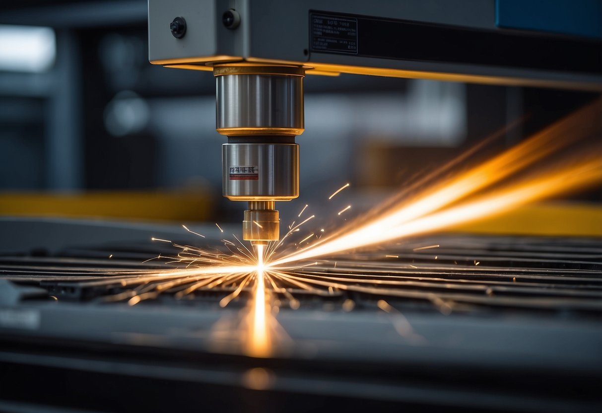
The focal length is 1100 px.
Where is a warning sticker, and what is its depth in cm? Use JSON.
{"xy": [333, 34], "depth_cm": 76.4}
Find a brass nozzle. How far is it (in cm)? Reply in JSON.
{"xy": [261, 223], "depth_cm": 77.3}
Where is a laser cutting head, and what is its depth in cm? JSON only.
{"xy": [260, 141], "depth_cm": 74.1}
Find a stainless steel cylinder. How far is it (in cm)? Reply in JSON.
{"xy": [259, 101], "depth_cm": 73.0}
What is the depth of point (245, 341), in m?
0.592
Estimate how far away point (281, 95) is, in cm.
73.8
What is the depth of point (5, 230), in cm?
101.3
